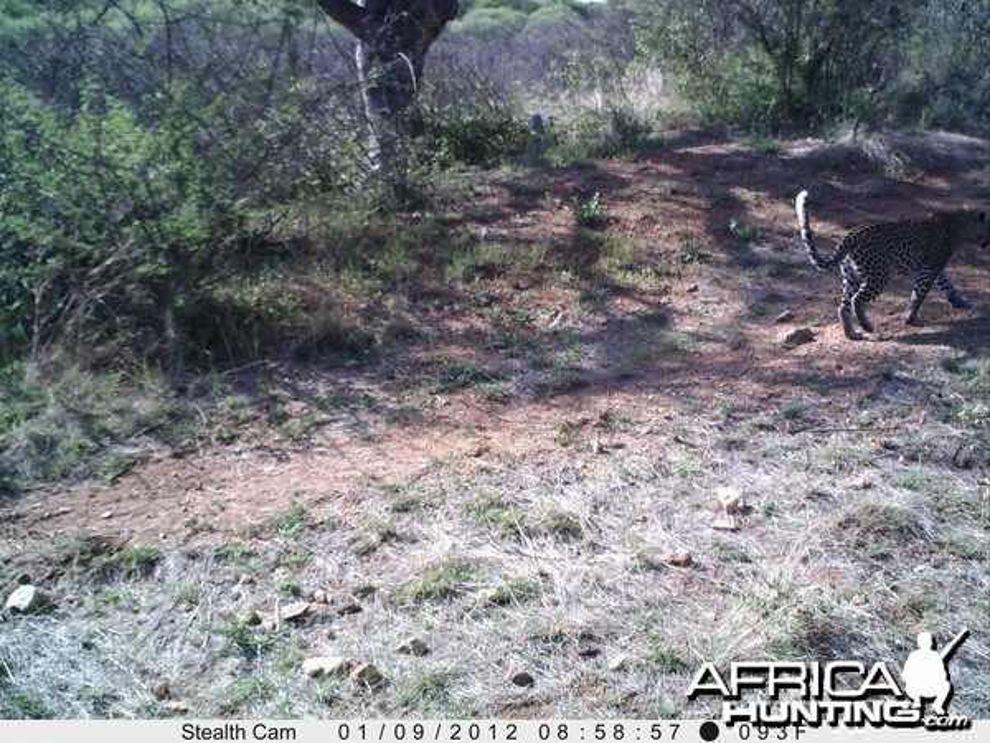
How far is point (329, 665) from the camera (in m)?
4.016
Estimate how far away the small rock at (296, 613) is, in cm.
437.9
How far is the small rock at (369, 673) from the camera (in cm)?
395.3
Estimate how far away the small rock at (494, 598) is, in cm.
443.0
